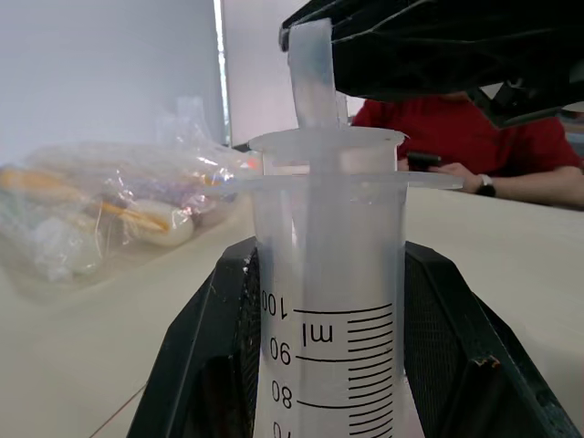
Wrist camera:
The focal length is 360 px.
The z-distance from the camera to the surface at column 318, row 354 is 8.1 cm.
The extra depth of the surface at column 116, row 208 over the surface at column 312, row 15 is 31.6 cm.
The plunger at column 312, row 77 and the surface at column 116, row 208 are 38.4 cm apart.
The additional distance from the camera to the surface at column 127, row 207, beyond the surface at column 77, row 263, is 5.4 cm.
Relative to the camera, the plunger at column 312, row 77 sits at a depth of 7.8 cm.
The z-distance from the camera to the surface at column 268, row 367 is 9.0 cm.
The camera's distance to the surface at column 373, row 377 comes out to 8.2 cm.
